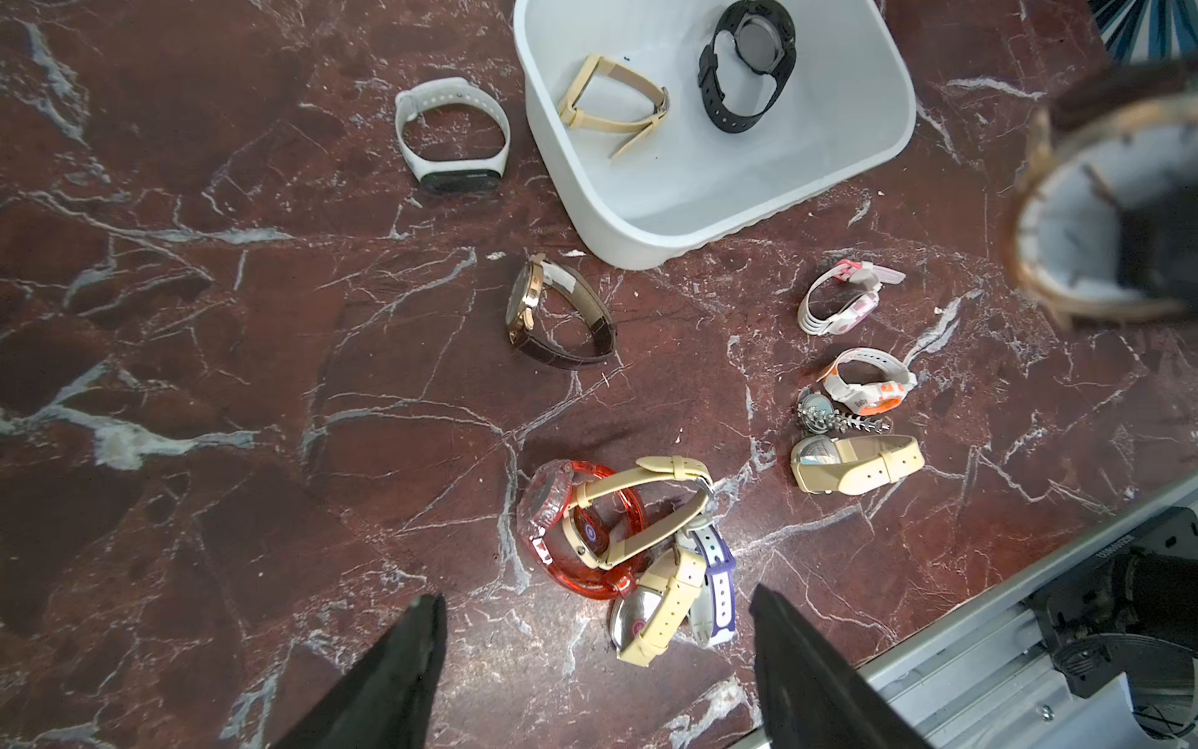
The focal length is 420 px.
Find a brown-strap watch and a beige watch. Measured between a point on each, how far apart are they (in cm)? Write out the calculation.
Brown-strap watch: pixel (543, 274), depth ≈ 23.0 cm
Beige watch: pixel (655, 469), depth ≈ 21.4 cm
Gap in the image plane ≈ 11.4 cm
Depth gap = 23.0 - 21.4 = 1.6 cm
Straight-line distance = sqrt(gap in the image plane^2 + depth gap^2) = sqrt(11.4^2 + 1.6^2) = 11.5 cm
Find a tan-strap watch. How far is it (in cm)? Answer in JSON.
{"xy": [601, 66], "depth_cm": 28.3}
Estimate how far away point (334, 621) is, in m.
0.212
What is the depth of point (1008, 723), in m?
0.294
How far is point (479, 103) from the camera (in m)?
0.266
